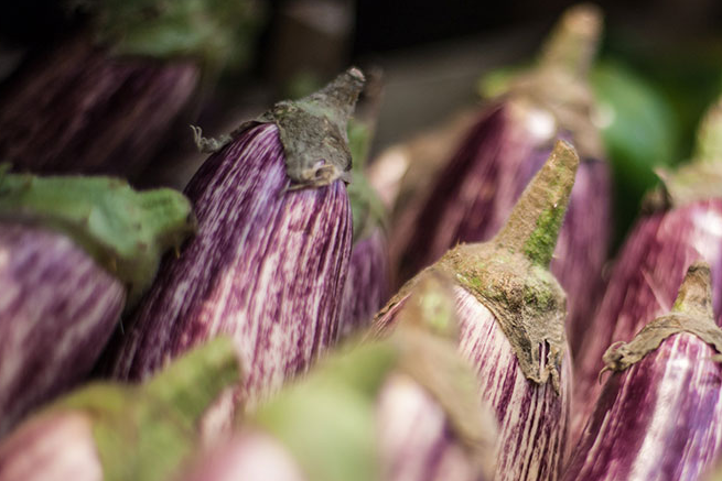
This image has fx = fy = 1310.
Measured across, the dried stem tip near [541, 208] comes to 1.5 centimeters.
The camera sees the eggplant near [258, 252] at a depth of 37.2 centimeters.
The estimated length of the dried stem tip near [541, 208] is 3.6 centimeters.
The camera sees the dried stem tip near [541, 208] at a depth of 39.1 centimeters.
